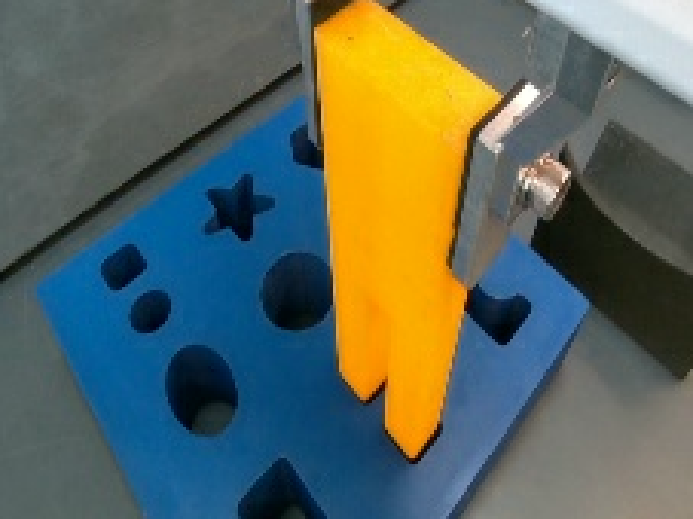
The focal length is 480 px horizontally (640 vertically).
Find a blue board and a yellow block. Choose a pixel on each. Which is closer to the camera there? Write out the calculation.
Blue board: at (209, 306), depth ≈ 26.5 cm
Yellow block: at (398, 117), depth ≈ 12.1 cm
Compare the depths: 12.1 < 26.5
Closer: yellow block
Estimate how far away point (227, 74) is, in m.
0.407
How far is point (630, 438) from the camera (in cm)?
28.5
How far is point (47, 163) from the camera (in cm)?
33.9
